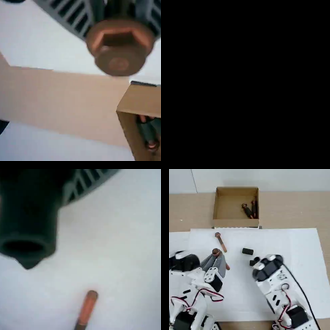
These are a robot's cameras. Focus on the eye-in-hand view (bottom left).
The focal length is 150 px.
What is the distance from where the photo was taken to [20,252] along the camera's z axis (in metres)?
0.08

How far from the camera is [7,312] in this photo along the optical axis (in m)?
0.21

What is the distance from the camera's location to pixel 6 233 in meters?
0.06

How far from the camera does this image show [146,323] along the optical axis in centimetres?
20.8

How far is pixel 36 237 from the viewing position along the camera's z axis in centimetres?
6.3

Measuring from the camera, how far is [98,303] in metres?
0.21

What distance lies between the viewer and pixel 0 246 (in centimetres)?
7.0

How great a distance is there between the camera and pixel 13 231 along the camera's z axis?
0.207 ft
